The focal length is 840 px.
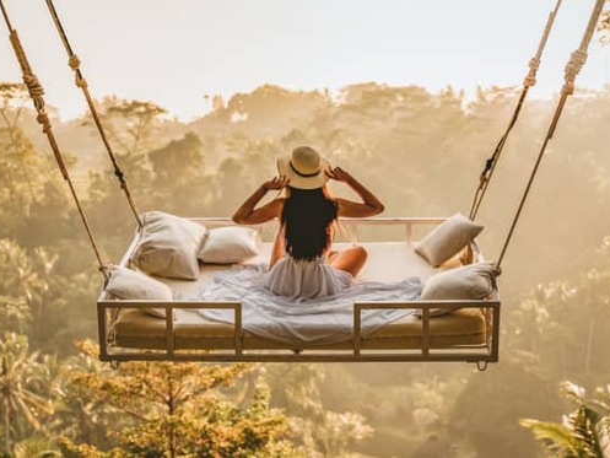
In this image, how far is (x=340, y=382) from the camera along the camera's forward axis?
92.9 ft

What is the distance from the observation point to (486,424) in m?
25.9

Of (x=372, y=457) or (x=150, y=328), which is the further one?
(x=372, y=457)

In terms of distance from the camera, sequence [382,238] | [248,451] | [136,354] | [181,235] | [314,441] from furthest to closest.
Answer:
1. [382,238]
2. [314,441]
3. [248,451]
4. [181,235]
5. [136,354]

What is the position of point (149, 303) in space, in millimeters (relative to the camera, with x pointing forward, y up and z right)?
(3940, -350, -729)

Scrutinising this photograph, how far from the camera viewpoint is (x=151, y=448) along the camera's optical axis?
13.3 m

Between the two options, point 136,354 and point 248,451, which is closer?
point 136,354

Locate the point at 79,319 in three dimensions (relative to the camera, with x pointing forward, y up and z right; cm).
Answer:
(2674, -288, -717)

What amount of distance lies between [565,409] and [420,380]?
5.54 m

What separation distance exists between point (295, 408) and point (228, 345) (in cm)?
2020

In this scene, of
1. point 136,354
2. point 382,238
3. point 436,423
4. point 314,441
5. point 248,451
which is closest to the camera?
point 136,354

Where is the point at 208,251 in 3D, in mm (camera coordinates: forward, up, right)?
(5325, -140, -613)

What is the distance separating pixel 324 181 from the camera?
4.44m

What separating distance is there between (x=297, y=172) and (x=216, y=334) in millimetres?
954

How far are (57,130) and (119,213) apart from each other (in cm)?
889

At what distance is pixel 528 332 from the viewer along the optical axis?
28.8 metres

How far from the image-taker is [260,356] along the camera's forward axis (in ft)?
13.2

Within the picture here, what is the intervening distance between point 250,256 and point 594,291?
88.3ft

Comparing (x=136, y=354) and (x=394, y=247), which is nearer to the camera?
(x=136, y=354)

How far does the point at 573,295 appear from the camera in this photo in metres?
30.2

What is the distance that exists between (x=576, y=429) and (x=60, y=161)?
6.67 meters

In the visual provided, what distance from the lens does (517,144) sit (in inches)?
1534

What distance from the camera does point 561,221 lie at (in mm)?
38060
